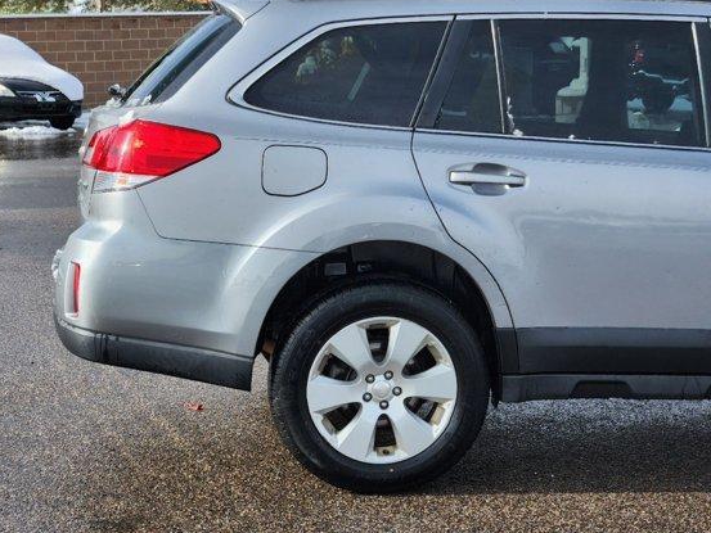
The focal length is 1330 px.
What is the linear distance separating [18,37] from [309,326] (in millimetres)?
23805

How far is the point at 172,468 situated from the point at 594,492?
154 cm

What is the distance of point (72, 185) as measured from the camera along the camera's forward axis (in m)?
14.4

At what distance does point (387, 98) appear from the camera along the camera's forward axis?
4.67 metres

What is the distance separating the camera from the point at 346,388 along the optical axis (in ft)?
15.1

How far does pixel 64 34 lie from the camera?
2709 centimetres

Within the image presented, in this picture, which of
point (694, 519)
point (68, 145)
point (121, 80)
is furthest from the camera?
point (121, 80)

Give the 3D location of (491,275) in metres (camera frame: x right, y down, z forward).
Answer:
(0.47, 0.03, 4.57)

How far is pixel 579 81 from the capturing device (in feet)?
15.5

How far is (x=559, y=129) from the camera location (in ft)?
15.4

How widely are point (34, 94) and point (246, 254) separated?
57.1 ft

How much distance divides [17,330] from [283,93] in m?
3.23

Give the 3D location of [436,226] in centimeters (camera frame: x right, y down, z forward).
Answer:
(27, -14, 453)

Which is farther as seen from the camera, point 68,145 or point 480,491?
point 68,145

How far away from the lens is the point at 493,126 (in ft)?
15.3

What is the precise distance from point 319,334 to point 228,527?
0.71 metres

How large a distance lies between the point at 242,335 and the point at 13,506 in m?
0.96

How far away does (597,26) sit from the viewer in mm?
4774

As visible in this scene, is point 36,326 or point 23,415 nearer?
point 23,415

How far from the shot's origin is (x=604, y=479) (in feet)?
15.9

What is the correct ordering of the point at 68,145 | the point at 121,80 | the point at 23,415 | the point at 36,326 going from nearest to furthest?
the point at 23,415
the point at 36,326
the point at 68,145
the point at 121,80

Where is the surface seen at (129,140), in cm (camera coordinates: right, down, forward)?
(-78, -43, 460)

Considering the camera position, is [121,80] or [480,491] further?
[121,80]
